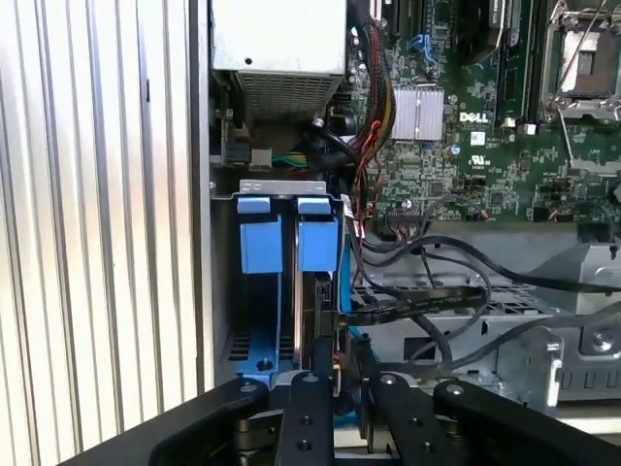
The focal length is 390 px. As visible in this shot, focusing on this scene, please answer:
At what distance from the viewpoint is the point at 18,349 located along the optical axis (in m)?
0.34

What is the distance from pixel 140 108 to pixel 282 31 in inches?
8.03

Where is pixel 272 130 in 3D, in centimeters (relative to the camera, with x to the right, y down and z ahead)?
(-3.1, -8.9, 31.7)

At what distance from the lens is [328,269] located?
8.03 inches

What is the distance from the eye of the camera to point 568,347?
288 mm

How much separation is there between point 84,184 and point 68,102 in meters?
0.07

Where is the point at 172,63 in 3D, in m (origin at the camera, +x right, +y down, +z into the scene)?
(-0.119, -0.151, 0.329)

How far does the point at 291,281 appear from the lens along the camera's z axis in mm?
225

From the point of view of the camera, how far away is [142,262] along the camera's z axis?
347mm

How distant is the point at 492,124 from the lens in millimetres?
341

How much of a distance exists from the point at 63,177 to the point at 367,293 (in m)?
0.28

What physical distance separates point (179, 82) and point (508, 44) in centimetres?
28.3

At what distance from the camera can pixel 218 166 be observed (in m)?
0.20

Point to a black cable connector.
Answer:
(324, 316)

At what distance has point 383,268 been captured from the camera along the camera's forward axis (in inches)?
14.24

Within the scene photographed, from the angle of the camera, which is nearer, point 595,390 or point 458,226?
point 595,390

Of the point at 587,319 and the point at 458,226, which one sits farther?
the point at 458,226

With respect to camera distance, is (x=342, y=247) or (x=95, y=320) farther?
(x=95, y=320)

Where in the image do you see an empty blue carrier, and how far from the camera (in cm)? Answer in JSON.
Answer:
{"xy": [259, 292], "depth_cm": 34.1}
